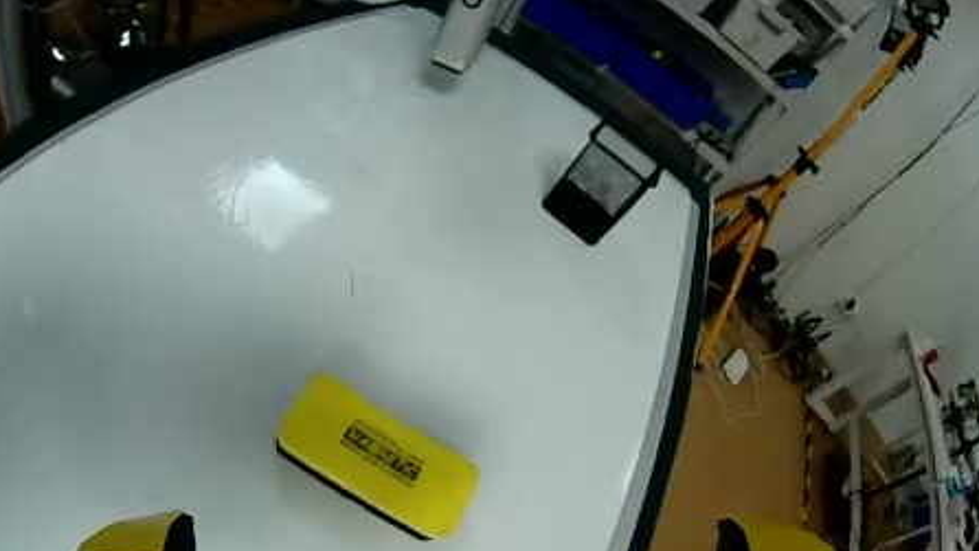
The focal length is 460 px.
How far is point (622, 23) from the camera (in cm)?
162.9
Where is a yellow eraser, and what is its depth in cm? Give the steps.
Position in the image: (354, 446)
Endpoints: (292, 406), (461, 513)
Size in pixels = sqrt((461 - 292)**2 + (513 - 406)**2) = 200 px
True size ~ 10.8 cm
Depth = focal length * true size / size in pixels = 460 * 10.8 / 200 = 24.8 cm
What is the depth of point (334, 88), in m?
0.438
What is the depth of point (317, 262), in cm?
32.0
